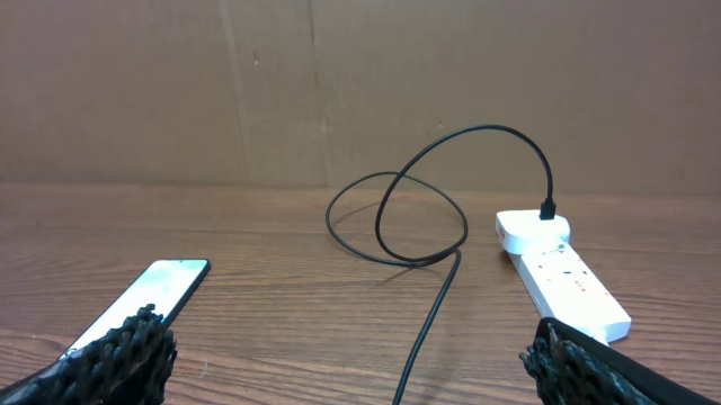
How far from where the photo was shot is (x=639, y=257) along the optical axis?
0.422 meters

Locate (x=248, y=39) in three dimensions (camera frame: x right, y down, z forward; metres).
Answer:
(-0.172, -0.255, 0.575)

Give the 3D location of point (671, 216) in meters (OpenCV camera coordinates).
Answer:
(0.436, 0.022, 0.501)

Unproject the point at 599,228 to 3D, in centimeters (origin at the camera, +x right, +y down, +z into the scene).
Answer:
(32.4, 3.8, 48.4)

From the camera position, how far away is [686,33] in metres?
0.474

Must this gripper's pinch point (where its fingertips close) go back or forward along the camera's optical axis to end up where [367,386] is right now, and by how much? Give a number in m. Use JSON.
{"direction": "forward", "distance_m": 0.195}

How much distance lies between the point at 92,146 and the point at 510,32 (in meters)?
0.783

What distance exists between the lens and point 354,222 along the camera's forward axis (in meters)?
0.536

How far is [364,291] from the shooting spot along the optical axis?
0.394m

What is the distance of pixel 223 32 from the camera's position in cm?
57.6

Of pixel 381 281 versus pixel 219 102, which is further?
pixel 219 102

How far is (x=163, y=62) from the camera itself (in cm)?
61.7

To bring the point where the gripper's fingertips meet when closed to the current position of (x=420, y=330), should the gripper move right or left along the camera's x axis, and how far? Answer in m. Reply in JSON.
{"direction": "right", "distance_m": 0.059}

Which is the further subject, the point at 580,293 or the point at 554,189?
the point at 554,189

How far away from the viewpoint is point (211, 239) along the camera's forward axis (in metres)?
0.513

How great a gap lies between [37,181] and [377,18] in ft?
2.604

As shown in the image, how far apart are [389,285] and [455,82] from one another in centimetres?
32.9

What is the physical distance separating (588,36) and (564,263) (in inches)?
12.96

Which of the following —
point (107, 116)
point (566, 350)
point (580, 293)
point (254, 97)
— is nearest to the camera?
point (566, 350)

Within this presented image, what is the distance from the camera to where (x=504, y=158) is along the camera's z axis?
0.586 metres

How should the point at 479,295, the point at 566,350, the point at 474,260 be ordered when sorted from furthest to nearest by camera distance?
the point at 474,260
the point at 479,295
the point at 566,350

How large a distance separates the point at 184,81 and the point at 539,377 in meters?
0.682

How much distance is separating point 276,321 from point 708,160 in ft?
2.121

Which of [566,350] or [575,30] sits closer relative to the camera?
[566,350]

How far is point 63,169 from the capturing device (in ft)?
2.492

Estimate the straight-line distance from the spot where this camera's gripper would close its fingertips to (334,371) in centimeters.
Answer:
23.6

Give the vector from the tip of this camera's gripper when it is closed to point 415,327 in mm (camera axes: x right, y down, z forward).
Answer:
(55, 85, 248)
